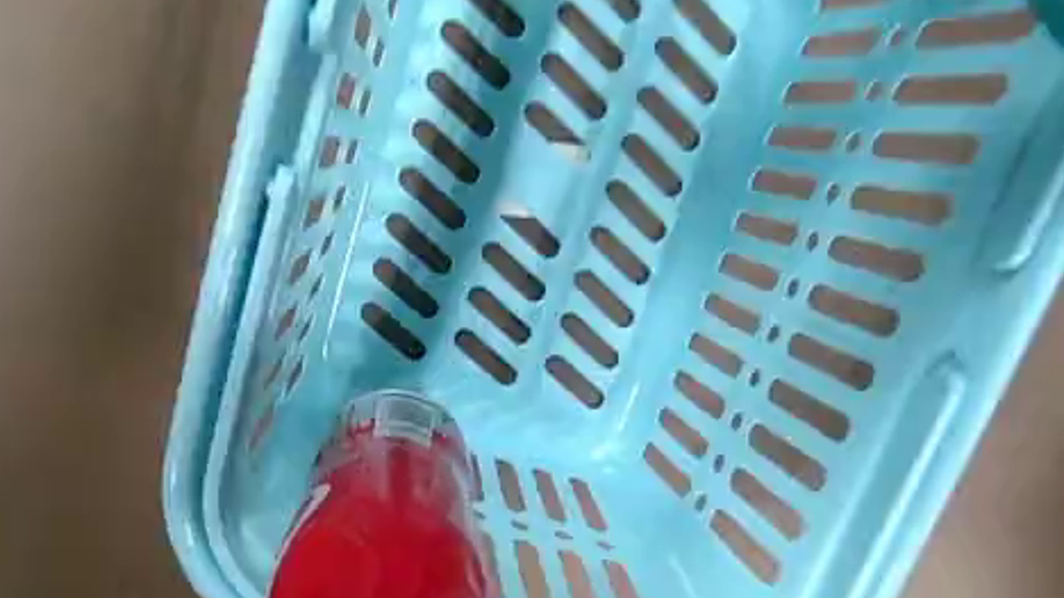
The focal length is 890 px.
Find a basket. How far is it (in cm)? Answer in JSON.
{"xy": [674, 162], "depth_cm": 41.0}
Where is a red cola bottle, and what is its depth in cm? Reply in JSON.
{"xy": [380, 592], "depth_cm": 16.9}
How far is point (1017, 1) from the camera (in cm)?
27.2
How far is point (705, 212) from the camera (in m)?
0.410
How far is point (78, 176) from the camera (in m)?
0.401
